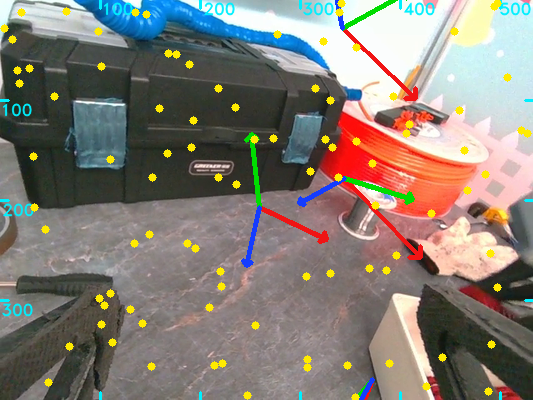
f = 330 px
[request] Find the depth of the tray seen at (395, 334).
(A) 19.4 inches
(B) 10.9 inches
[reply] (B)
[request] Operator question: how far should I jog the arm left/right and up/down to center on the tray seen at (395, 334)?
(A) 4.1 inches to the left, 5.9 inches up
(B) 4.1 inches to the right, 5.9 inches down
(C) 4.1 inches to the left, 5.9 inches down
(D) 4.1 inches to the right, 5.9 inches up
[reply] (B)
